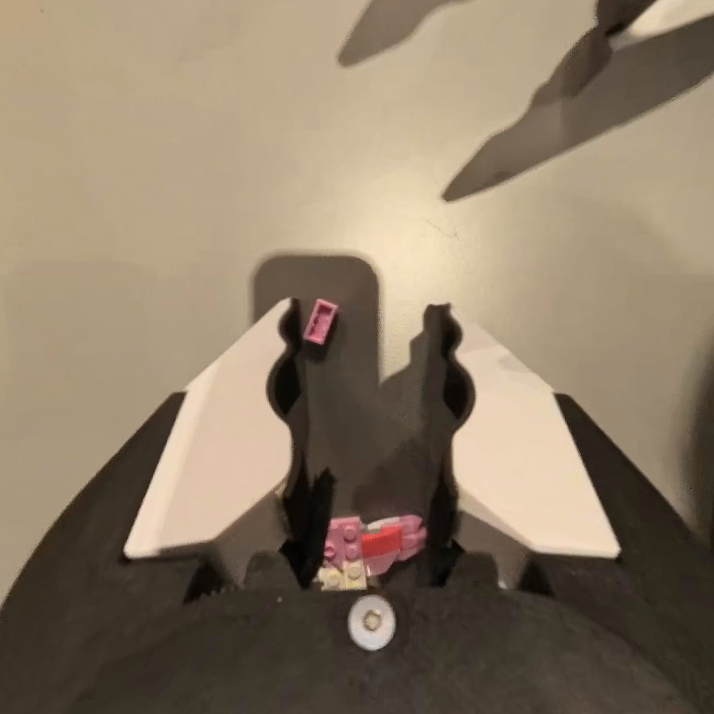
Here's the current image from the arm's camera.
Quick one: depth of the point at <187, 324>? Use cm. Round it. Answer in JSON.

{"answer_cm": 16}

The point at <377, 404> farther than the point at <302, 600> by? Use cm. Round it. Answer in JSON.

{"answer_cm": 11}

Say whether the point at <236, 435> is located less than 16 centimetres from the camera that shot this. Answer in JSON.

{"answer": true}

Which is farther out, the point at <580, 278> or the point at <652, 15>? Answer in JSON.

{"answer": "point at <580, 278>"}

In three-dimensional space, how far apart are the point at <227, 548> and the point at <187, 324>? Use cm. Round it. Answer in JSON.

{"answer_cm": 11}

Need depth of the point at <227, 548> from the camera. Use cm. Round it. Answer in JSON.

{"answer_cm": 6}

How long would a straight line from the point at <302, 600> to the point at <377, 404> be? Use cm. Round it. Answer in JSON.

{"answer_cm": 11}

